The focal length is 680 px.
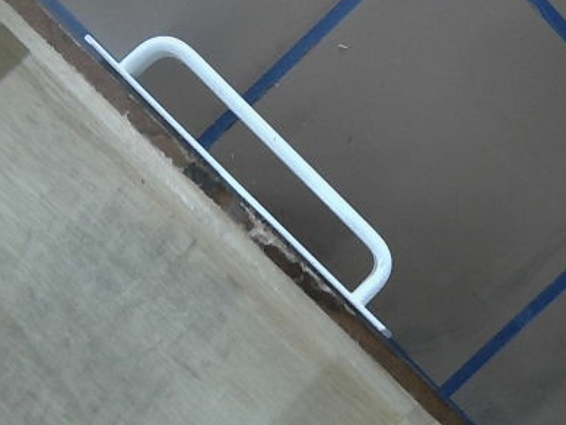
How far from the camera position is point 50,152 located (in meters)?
0.365

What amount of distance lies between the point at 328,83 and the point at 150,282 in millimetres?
186

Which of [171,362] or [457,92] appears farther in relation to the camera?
[457,92]

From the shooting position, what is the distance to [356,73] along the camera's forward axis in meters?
0.458

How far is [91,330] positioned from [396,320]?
0.677 feet

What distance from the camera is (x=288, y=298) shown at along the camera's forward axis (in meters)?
0.330

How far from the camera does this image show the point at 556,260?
45.3cm

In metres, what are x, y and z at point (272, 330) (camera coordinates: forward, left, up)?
(0.365, 0.006, -0.063)

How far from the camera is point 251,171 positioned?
1.543ft

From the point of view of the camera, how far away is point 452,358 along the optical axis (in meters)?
0.465

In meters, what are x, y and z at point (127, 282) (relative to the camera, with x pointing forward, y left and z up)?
(0.366, 0.081, -0.037)

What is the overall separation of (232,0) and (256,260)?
0.706 ft

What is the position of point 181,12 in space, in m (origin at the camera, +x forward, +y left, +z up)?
(0.467, 0.068, 0.135)

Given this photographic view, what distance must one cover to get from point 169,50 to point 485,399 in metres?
0.316

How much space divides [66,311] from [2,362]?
0.042 m

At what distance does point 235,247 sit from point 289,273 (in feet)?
0.133

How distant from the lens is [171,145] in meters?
0.298

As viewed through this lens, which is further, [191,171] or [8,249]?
[8,249]

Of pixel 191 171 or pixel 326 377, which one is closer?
pixel 191 171

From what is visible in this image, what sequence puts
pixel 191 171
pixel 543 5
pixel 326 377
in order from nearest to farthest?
pixel 191 171 → pixel 326 377 → pixel 543 5

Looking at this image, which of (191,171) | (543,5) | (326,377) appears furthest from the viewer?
(543,5)

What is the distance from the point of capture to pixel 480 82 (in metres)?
0.450

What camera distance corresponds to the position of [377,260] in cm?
32.8
